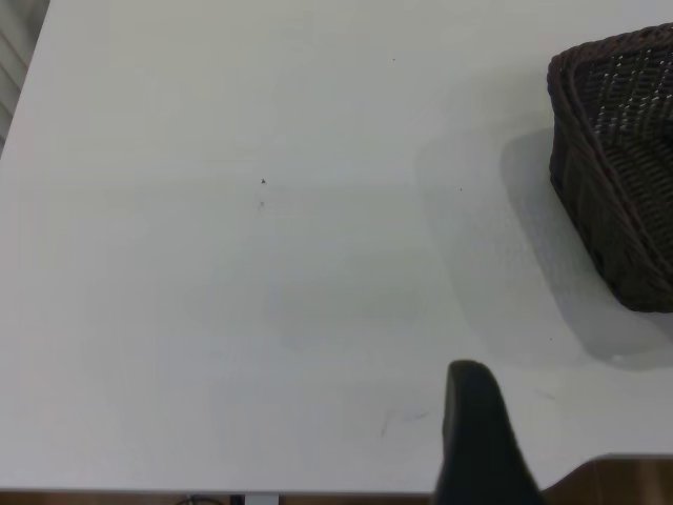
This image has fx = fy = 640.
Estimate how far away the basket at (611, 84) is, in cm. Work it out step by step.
Real size ≈ 17.1 cm
Opposite edges: (610, 38), (610, 287)
Apparent size = 287 - 38 = 249 px
Depth = focal length * real size / apparent size = 640 * 17.1 / 249 = 44.0 cm
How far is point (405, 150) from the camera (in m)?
0.516
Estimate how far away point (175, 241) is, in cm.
48.4
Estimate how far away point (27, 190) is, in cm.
50.8
